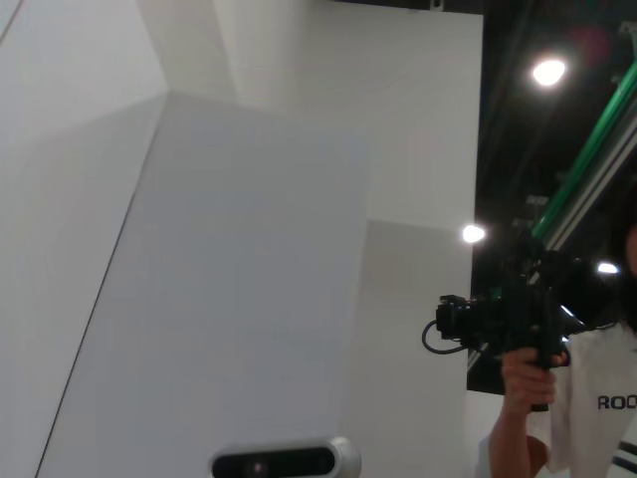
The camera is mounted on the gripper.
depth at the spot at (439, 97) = 249 cm
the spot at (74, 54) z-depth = 78 cm
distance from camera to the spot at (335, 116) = 243 cm
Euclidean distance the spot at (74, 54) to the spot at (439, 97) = 193 cm
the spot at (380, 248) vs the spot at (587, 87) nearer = The spot at (380, 248)
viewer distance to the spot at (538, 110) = 415 cm
